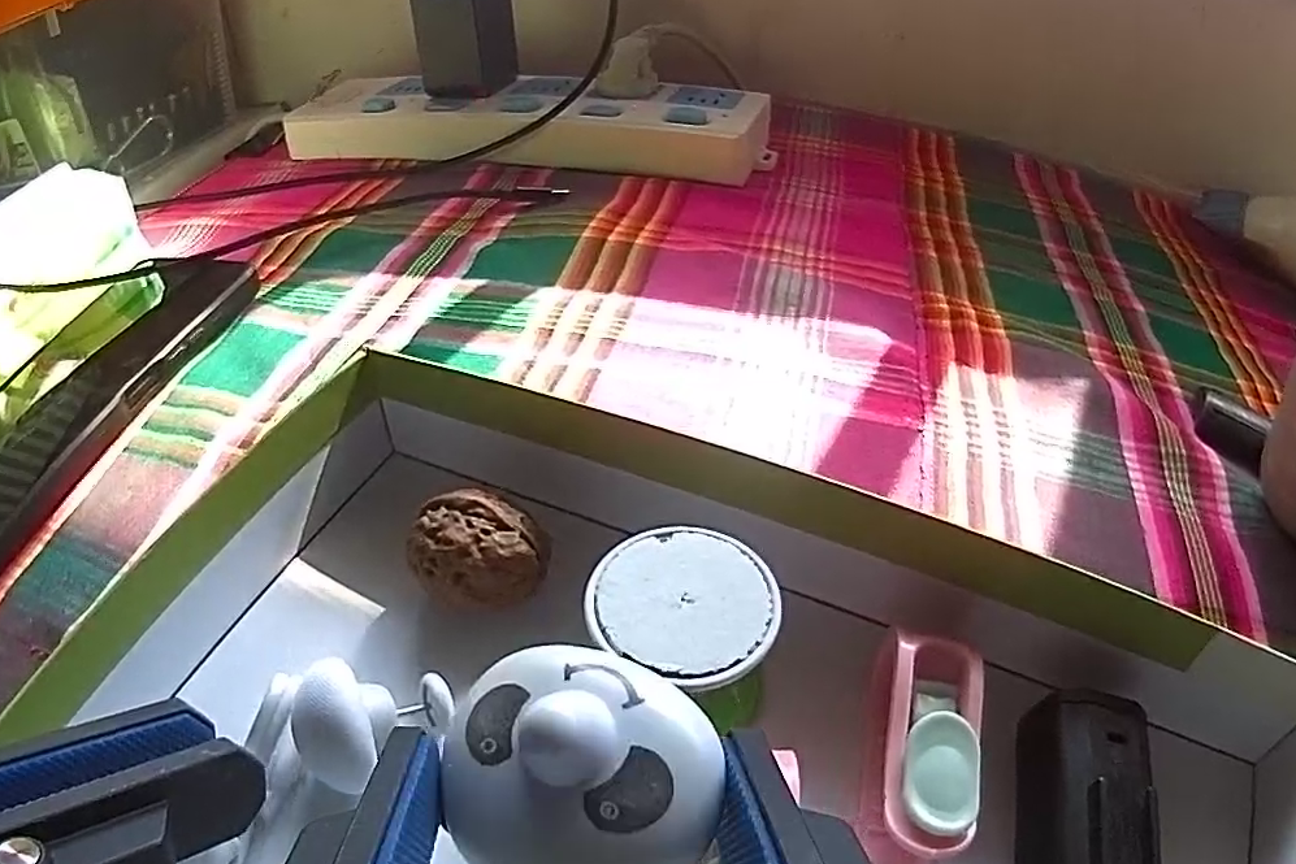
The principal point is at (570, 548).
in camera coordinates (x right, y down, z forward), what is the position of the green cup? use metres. (0.020, 0.010, 0.136)
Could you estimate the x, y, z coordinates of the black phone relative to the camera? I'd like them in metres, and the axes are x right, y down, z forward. (-0.154, -0.033, 0.219)
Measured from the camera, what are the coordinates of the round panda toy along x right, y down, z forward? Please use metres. (0.002, 0.034, 0.106)
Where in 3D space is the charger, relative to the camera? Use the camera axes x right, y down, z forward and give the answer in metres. (-0.014, -0.194, 0.333)
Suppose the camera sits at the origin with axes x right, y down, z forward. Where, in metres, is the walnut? (-0.018, 0.000, 0.161)
